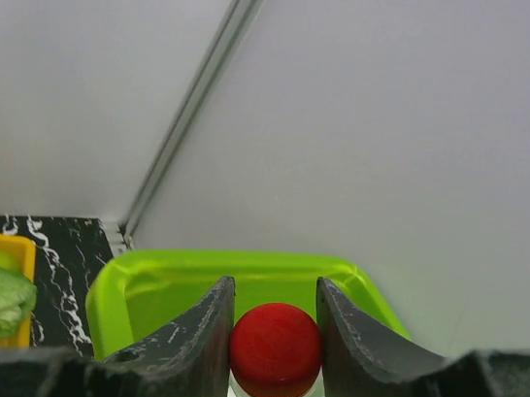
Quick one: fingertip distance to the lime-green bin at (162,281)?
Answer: About 16.2 centimetres straight-line.
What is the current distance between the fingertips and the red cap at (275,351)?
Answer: About 3.6 centimetres from the red cap at (275,351).
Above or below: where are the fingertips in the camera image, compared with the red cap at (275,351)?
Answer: In the camera image, the fingertips are above the red cap at (275,351).
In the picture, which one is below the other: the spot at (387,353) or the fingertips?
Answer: The spot at (387,353) appears below the fingertips in the picture.
